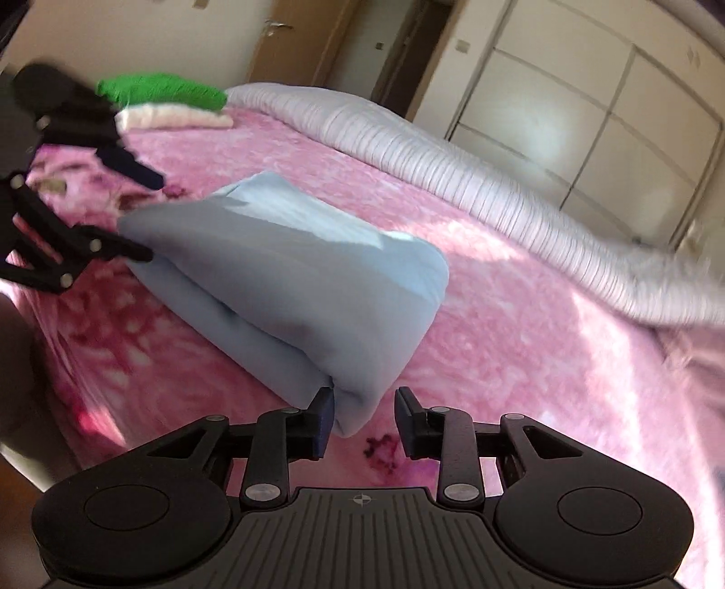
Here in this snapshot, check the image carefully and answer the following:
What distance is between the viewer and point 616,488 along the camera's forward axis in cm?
4.6

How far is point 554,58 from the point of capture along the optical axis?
4.586ft

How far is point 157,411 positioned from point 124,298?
0.315 ft

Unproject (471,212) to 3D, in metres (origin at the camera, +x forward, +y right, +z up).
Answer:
(0.788, 0.291, 0.247)

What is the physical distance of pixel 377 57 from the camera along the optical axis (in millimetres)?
2589

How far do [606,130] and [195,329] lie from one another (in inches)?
93.86

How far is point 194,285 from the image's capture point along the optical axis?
219 mm

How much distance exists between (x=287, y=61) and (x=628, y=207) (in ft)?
7.78

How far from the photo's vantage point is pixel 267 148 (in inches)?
27.07

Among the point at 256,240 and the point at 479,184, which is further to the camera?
the point at 479,184

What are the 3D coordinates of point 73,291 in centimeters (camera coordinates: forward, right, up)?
(18.8, -20.9, 1.5)

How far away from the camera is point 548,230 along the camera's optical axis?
0.73 meters

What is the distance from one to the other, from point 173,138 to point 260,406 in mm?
594

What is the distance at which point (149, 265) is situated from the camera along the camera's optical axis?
0.22m

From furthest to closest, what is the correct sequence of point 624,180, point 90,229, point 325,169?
point 624,180 > point 325,169 > point 90,229

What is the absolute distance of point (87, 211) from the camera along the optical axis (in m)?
0.25

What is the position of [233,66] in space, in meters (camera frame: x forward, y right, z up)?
(1.525, -0.719, 1.455)

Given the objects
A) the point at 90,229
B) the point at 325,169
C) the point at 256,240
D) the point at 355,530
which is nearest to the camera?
the point at 355,530

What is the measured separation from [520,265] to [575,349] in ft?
0.87

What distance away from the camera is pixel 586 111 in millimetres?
1465

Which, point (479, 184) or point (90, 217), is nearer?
point (90, 217)

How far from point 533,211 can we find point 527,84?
1.58 metres
